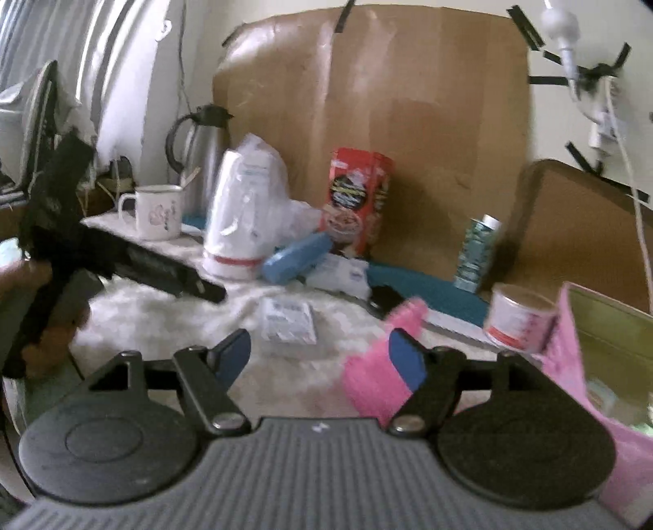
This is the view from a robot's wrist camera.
Would you say the point at (x=83, y=349) sits under 4 inches away from the camera?
=> no
Is the flat labelled wipes pack near (x=289, y=323) more in the foreground than the plastic-wrapped white roll near (x=241, y=220)?
=> yes
Find which of the point at (x=549, y=294) and the point at (x=340, y=143) lies farther from the camera. Tell me briefly.
=> Farther: the point at (x=340, y=143)
Of the point at (x=457, y=378) and the point at (x=421, y=146), is the latter farther from the camera?
=> yes
how about the point at (x=384, y=122), is it farther than 36 inches from the camera
=> no
How far back from the lens is the point at (x=548, y=227) in inches? No need to be exact. Answer in a sentence.
=> I'd estimate 16 inches.
